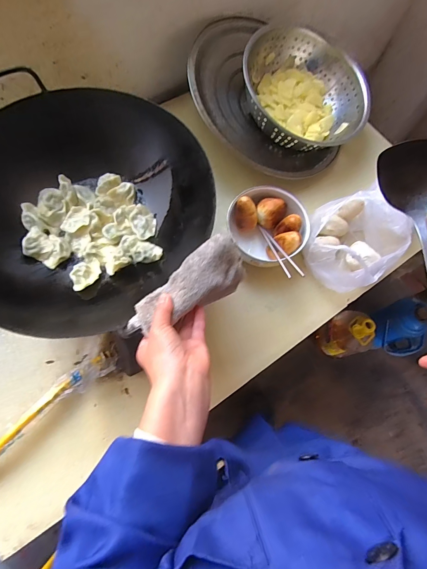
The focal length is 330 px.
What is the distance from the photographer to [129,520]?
0.275 metres

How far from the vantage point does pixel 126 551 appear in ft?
0.860

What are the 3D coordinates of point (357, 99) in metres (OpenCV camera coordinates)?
(0.354, -0.454, 0.801)

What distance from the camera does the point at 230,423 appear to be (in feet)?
4.771

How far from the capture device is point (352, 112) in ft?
2.625

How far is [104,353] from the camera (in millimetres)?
635

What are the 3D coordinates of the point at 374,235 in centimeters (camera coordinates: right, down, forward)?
(40.3, -12.2, 81.5)

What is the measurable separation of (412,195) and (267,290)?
34.7 centimetres

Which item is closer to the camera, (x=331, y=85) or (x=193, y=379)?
(x=193, y=379)

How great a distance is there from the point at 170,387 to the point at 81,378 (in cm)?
33.5

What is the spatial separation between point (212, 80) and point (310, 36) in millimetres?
265

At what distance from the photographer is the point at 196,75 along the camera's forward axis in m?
0.712

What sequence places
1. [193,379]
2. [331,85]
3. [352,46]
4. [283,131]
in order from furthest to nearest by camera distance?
[352,46], [331,85], [283,131], [193,379]

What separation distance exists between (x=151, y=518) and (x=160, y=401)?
98 millimetres

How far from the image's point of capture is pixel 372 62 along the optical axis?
1.301m

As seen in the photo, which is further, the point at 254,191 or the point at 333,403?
the point at 333,403

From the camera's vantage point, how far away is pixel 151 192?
0.659 meters

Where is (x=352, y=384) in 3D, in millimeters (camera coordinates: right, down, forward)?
(596, 429, 1404)

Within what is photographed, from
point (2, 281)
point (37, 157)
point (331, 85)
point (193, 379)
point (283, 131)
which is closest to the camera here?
point (193, 379)

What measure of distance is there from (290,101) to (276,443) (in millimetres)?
775

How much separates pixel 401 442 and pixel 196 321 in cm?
128.7

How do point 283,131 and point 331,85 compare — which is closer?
point 283,131

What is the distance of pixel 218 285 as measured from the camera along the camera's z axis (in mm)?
442
